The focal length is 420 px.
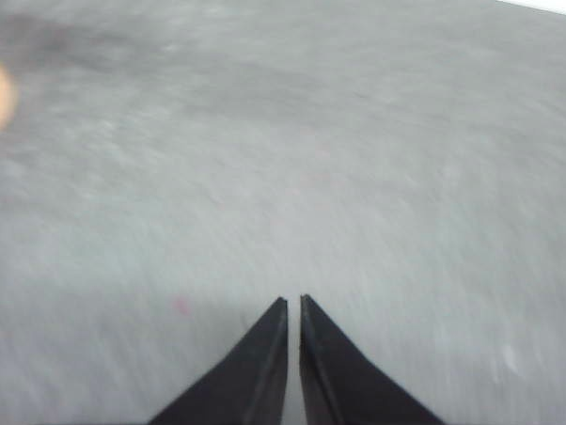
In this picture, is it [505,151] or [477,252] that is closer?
[477,252]

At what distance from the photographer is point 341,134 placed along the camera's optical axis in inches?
14.03

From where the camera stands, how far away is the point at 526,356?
0.249 metres

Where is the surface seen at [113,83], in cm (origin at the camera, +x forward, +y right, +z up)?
(36.1, -14.2, 10.8)

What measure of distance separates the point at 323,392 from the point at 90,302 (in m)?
0.196

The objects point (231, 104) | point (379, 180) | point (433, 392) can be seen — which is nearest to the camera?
point (433, 392)

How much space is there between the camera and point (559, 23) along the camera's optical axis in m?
0.559

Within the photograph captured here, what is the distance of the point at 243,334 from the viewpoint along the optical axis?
237mm

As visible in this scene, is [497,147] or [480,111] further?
[480,111]

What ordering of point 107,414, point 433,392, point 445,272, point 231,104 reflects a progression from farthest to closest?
point 231,104
point 445,272
point 433,392
point 107,414

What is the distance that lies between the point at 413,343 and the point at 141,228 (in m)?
0.180

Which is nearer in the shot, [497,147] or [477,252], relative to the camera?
[477,252]

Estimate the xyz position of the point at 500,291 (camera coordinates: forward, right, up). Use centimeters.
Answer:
(27.6, 14.2, -5.2)

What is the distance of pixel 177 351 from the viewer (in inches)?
8.93

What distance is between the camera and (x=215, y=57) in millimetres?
404

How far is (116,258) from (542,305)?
0.270 meters

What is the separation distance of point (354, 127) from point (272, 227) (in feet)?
0.440

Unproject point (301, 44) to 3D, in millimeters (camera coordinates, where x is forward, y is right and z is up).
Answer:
(439, 19, 174)

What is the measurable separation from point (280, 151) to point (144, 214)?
11.5cm

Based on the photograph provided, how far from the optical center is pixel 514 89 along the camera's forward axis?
43.7 cm

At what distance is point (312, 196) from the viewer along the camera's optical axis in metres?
0.308

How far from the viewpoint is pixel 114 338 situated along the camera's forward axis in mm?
227

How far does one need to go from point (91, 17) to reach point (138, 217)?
0.257 m
